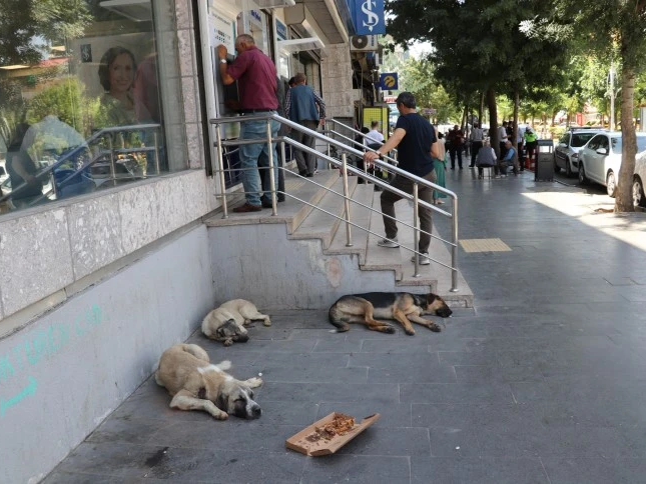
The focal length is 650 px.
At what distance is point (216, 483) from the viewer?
3.56m

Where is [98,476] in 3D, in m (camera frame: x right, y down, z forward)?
(-1.28, 1.34, 3.68)

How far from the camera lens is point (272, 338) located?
6.04 meters

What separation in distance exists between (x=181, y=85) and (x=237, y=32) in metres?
3.05

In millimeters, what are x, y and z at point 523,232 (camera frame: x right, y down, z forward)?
(3425, -163, 11068)

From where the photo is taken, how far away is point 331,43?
61.3 ft

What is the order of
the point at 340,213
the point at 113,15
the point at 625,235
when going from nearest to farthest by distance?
1. the point at 113,15
2. the point at 340,213
3. the point at 625,235

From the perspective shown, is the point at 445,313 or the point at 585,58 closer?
the point at 445,313

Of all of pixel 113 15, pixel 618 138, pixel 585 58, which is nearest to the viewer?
pixel 113 15

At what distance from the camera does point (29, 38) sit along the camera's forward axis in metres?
4.27

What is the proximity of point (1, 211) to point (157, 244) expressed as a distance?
2.03 metres

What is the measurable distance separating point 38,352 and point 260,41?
323 inches

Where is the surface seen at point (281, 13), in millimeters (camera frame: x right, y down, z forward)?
(-809, -4507, 12731)

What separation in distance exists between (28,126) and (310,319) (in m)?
3.34

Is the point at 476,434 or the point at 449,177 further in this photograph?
the point at 449,177

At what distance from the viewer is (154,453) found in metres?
3.93

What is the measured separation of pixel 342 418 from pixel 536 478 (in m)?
1.22

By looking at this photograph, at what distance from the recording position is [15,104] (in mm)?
4024

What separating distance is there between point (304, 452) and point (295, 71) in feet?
39.1

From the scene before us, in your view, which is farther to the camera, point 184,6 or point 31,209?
point 184,6

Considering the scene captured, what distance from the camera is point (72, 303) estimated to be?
4.05 metres

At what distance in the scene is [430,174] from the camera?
756cm

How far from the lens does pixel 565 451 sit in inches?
149
